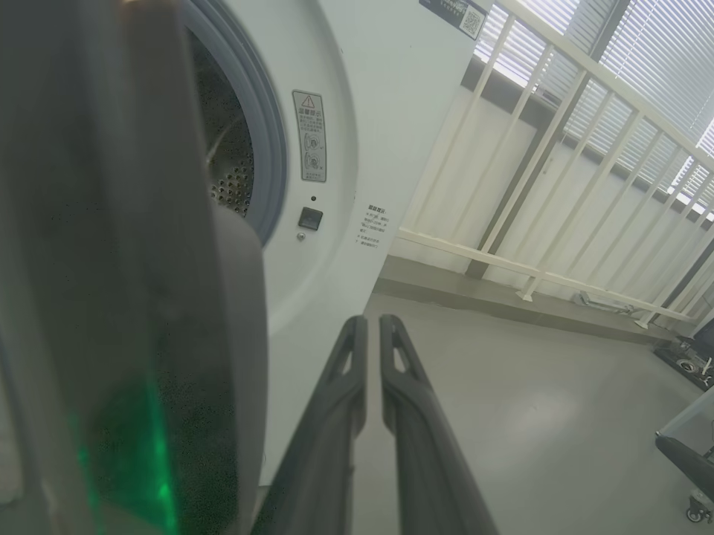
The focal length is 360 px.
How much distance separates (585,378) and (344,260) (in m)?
1.44

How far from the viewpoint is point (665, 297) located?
2125mm

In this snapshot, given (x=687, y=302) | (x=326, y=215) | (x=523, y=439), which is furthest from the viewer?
(x=687, y=302)

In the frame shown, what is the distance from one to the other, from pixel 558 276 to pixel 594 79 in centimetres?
89.9

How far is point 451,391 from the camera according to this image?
1007mm

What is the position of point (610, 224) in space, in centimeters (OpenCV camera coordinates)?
(127.2, -22.0, 173.7)

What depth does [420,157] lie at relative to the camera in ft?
1.27

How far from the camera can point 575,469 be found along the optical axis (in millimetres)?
883

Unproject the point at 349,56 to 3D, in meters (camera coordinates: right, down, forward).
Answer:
(-0.005, -0.181, 0.322)

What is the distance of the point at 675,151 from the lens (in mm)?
1619

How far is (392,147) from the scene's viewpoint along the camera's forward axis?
14.63 inches

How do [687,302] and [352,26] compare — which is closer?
[352,26]

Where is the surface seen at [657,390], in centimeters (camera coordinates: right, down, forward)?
(142.1, 58.0, 156.8)

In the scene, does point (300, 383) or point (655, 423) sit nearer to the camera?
point (300, 383)

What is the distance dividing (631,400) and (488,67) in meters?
1.41

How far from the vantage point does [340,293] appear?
431mm

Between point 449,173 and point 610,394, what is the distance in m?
1.09

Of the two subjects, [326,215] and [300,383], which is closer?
[326,215]

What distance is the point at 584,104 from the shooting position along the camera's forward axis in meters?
1.42

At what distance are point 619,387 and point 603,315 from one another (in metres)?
0.66

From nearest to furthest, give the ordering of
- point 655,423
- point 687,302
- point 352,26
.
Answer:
point 352,26 < point 655,423 < point 687,302

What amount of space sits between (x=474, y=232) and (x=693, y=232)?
1.46 meters

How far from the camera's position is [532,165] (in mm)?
1489
